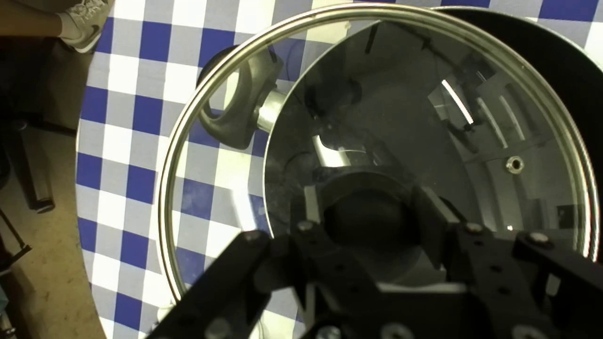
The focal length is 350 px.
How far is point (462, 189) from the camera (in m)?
0.203
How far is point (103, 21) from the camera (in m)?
1.244
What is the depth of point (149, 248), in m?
0.452
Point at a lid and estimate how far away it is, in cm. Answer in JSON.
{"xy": [375, 88], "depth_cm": 21.0}
